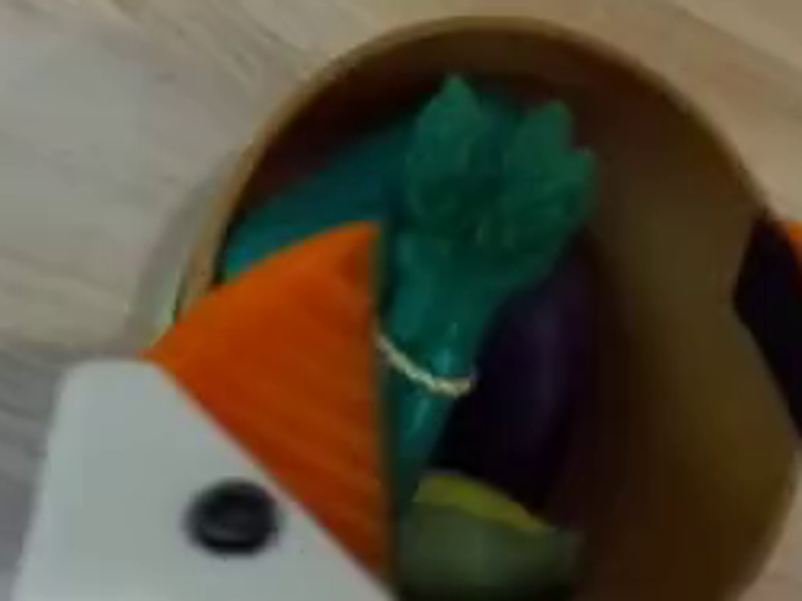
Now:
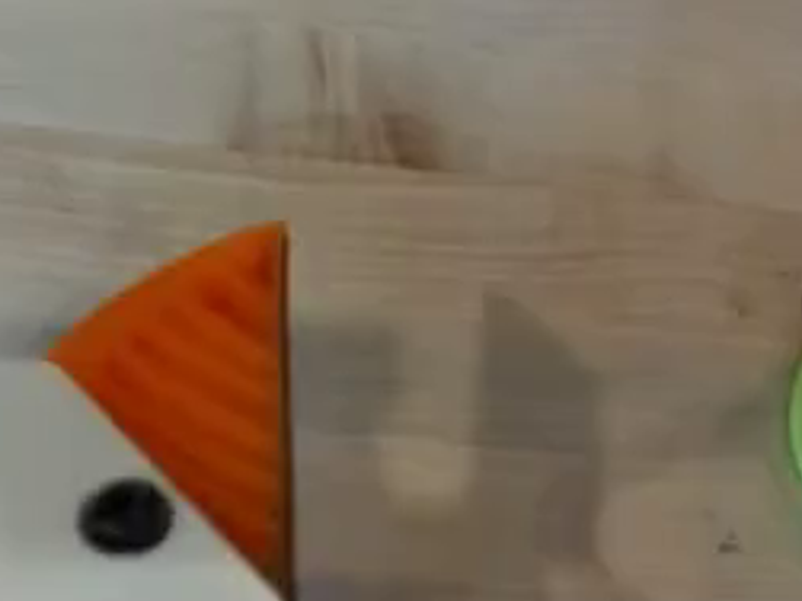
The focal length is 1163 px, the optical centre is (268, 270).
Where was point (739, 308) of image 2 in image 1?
out of view
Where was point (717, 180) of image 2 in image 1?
out of view
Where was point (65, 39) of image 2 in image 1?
out of view
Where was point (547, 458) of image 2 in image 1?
out of view
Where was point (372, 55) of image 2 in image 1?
out of view
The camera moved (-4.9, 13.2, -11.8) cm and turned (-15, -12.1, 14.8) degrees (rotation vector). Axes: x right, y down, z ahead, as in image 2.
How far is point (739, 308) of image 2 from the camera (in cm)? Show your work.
Match in image 1: out of view, so can't triangulate
Estimated depth ≈ 42.3 cm
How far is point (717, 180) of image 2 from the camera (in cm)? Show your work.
Match in image 1: out of view, so can't triangulate
Estimated depth ≈ 42.5 cm
